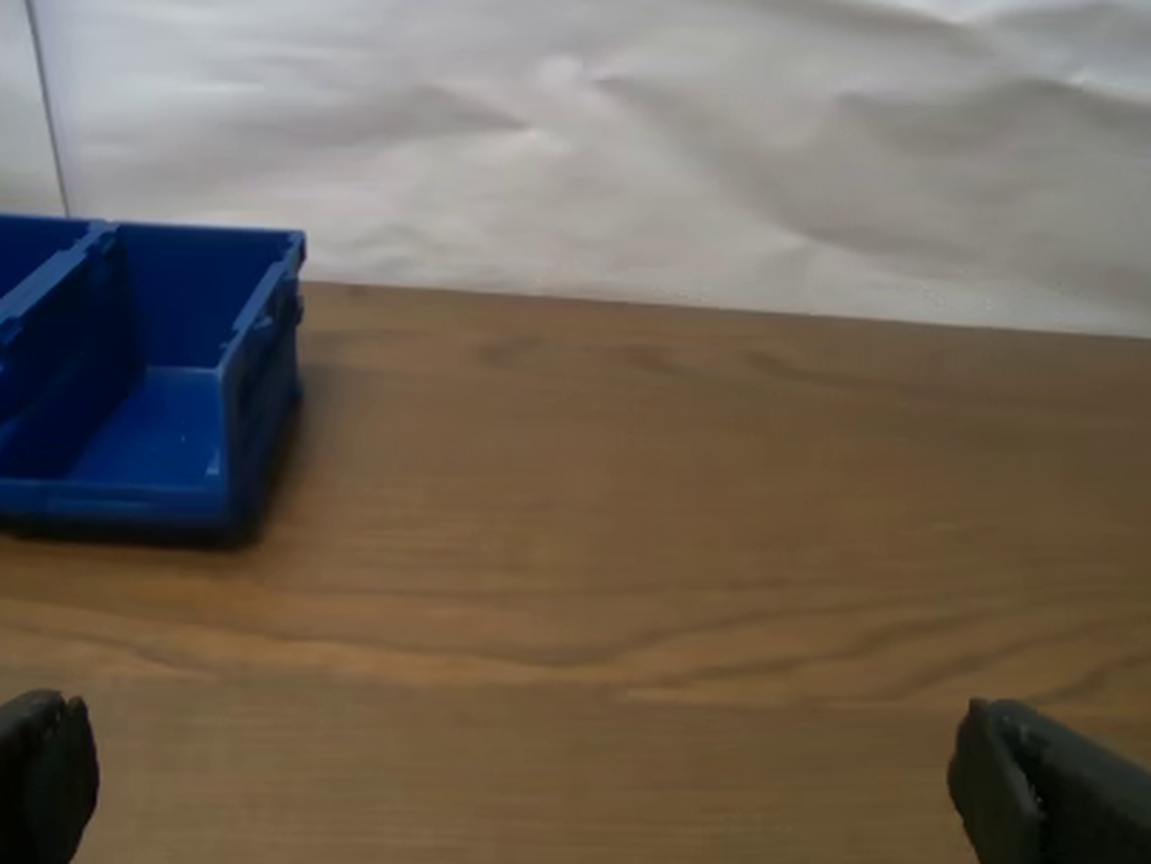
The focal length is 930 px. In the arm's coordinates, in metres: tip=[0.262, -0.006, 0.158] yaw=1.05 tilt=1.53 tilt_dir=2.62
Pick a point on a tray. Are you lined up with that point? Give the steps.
Tray: at (1, 356)
Going straight down, the gripper lands: below the image
Error right in the image ~ -0.203 m
Error up in the image ~ 0.248 m
Image right, in the arm's axes = (cos(yaw), sin(yaw)) = (cos(1.05), sin(1.05)) = (0.498, 0.867)
Image up, in the arm's axes = (-sin(yaw), cos(yaw)) = (-0.867, 0.498)
Move = error right * image right + error up * image up = -0.203 * (0.498, 0.867) + 0.248 * (-0.867, 0.498) = (-0.316, -0.052) m
New position = tip + move = (0.262, -0.006) + (-0.316, -0.052) = (-0.054, -0.058) m
Length of the move = sqrt((-0.316)**2 + (-0.052)**2) = 0.320 m
Lined up (within 0.02 m)? 0.320 >= 0.02, so no
